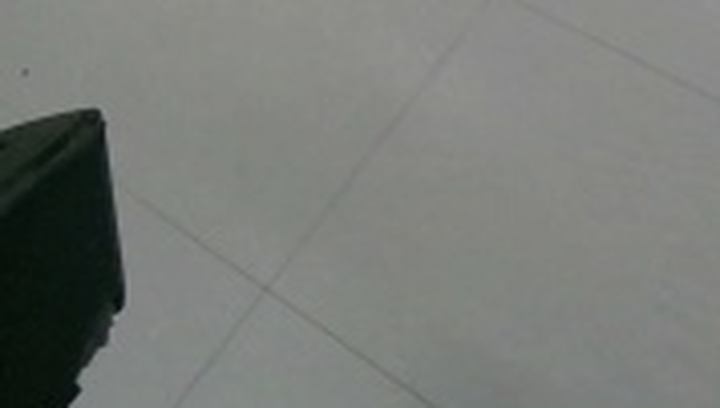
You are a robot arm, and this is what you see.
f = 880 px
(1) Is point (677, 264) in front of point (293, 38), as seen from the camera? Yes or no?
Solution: Yes
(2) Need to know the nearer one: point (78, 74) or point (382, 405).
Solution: Point (382, 405)
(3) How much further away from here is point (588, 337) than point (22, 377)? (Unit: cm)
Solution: ~10.4 centimetres
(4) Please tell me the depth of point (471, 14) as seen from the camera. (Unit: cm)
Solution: ~21.7 centimetres
